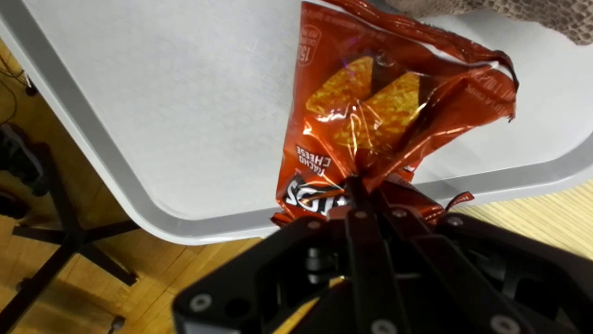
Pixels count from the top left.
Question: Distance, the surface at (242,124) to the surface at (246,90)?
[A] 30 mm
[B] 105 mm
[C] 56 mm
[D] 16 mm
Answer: A

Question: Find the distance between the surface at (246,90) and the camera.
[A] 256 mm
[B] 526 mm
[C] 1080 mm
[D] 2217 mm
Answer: A

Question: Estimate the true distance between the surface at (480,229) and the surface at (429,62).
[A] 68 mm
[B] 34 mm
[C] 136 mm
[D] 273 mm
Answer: A

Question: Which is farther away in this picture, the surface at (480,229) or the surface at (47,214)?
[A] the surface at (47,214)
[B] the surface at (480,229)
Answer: A

